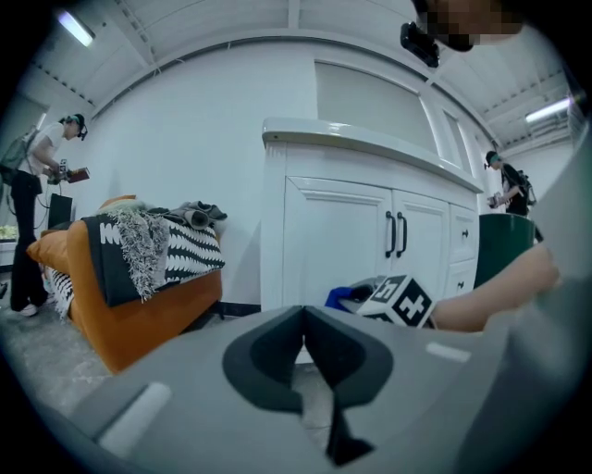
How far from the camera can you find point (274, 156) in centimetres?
29.9

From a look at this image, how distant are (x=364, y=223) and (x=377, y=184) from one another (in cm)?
11.3

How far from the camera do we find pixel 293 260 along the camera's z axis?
1.012ft

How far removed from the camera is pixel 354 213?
324mm

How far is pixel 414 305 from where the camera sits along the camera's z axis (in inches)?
5.38

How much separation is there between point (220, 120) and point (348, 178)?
107.0 cm

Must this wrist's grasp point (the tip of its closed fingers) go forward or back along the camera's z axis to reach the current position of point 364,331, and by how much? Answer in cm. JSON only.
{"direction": "back", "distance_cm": 4.9}

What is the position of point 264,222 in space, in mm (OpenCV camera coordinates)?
(-76, -30, 300)

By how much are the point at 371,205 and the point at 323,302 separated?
0.271m

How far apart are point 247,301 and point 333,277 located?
0.660 meters

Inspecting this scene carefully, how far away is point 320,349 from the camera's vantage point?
0.082 meters

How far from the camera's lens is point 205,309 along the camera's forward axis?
555 millimetres

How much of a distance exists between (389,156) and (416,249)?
0.280m

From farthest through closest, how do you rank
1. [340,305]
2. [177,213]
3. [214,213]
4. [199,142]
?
[199,142] > [214,213] > [177,213] > [340,305]

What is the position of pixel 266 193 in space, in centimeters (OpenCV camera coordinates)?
(-7.1, -9.4, 30.0)

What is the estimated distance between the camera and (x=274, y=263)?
0.303 metres

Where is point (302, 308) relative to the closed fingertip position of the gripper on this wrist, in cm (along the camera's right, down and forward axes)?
(-0.6, 0.2, -1.1)

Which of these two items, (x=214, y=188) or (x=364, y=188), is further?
(x=214, y=188)

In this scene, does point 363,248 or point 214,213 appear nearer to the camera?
point 363,248

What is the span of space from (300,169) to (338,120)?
112.7 cm

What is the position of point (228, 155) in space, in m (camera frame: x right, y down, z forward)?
(-0.452, -0.519, 0.763)

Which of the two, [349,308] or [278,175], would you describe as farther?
[278,175]

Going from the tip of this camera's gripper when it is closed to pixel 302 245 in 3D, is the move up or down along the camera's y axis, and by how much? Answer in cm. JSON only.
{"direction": "up", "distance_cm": 3.2}

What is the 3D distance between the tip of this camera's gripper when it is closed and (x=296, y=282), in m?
0.208

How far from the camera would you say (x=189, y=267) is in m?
0.374

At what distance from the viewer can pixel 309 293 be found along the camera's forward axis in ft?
1.036

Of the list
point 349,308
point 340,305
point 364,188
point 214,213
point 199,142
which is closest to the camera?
point 349,308
